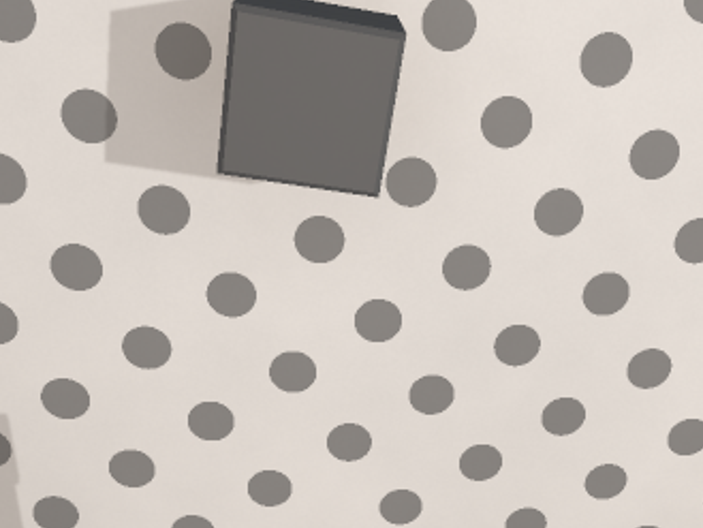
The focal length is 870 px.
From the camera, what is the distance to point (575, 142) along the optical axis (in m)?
0.180

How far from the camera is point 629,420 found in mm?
205

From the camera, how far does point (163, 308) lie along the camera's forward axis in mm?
193

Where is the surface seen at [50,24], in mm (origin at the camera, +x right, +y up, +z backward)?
(-56, 45, -171)

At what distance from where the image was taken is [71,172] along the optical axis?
0.594ft

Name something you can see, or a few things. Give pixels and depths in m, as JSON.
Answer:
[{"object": "block", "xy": [308, 92], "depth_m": 0.147}]

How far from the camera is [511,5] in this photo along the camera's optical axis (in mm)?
170

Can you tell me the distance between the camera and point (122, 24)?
6.72 inches

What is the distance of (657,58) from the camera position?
17.3 centimetres

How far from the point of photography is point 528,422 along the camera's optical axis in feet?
0.672
